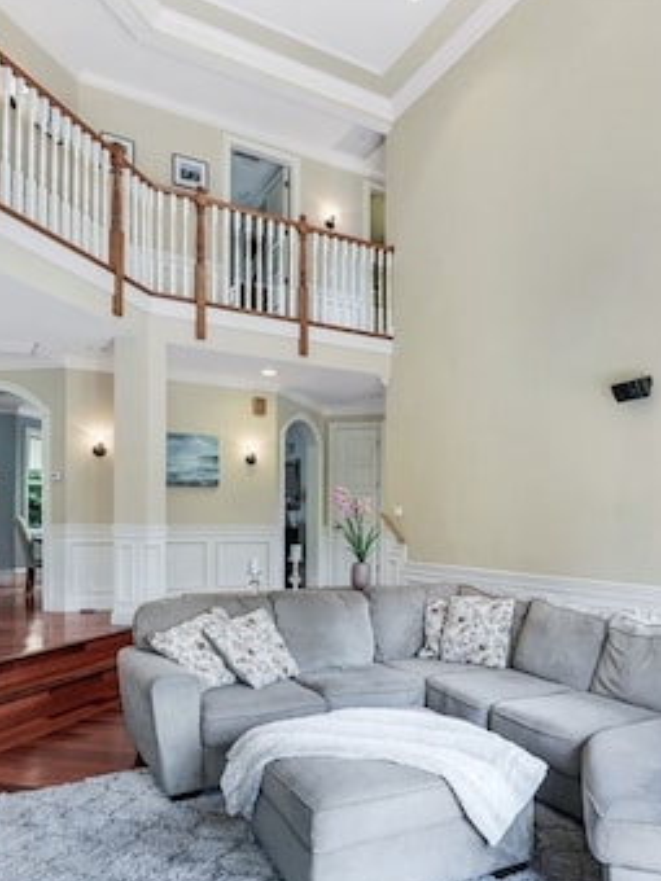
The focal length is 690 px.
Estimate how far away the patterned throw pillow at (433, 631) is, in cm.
436.7
